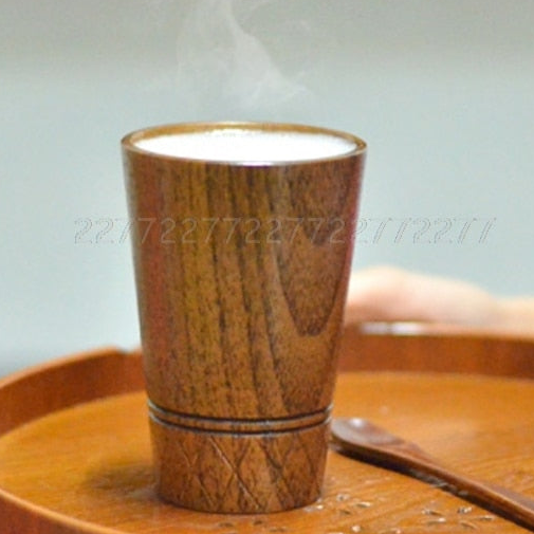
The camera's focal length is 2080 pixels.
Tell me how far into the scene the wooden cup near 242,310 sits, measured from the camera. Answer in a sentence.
Measured from the camera, the wooden cup near 242,310 is 65.1cm away.

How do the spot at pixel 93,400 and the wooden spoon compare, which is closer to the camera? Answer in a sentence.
Of the two, the spot at pixel 93,400 and the wooden spoon, the one nearest the camera is the wooden spoon.

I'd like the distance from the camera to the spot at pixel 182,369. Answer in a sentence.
Measured from the camera, the spot at pixel 182,369 is 66.0cm away.

